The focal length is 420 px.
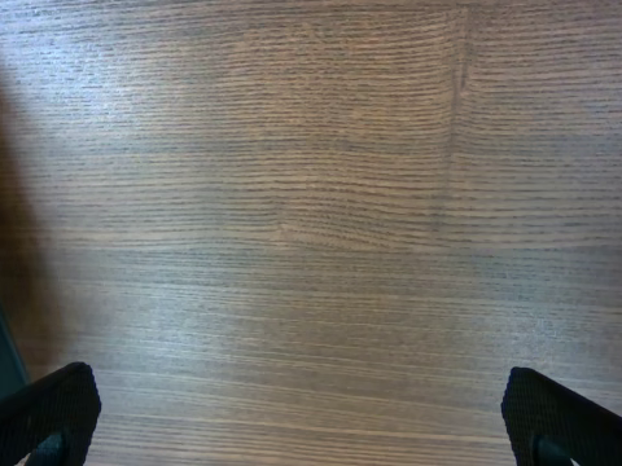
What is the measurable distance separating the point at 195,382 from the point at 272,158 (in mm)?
148

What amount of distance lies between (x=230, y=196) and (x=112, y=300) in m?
0.10

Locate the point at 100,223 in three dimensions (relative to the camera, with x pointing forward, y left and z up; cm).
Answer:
(21.6, 11.0, 0.5)

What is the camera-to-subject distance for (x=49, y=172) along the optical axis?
207mm

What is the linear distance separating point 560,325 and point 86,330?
26.0cm

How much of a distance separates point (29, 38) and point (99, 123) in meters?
0.04

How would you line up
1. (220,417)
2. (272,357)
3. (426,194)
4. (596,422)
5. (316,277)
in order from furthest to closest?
(220,417), (272,357), (316,277), (426,194), (596,422)

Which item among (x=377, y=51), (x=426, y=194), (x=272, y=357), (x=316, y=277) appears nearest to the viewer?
(x=377, y=51)

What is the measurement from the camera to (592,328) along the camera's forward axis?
8.18 inches

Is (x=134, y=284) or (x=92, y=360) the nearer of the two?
(x=134, y=284)

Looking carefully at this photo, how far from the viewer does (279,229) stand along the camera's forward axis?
0.21 meters

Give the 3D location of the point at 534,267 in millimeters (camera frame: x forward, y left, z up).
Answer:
(199, -105, -16)

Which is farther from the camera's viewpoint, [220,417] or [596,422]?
[220,417]

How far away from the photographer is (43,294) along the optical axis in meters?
0.24

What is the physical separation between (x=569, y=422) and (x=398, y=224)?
0.13m

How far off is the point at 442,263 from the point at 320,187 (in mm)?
69

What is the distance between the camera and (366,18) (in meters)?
0.17

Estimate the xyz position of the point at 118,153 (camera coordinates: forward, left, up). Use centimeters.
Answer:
(19.9, 9.2, 3.8)

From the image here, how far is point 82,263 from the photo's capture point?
227 millimetres

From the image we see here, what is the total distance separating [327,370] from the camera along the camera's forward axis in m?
0.24

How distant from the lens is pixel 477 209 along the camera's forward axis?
191mm

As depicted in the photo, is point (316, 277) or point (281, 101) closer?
point (281, 101)

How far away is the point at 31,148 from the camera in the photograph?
20.3 centimetres
